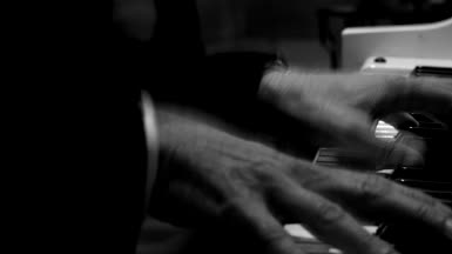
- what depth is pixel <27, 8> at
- 763 mm.
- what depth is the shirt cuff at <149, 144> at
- 732 mm.
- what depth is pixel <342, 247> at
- 738 mm.
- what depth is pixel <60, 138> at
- 746 mm.
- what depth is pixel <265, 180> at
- 777 mm.
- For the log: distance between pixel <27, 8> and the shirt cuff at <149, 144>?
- 130 mm.
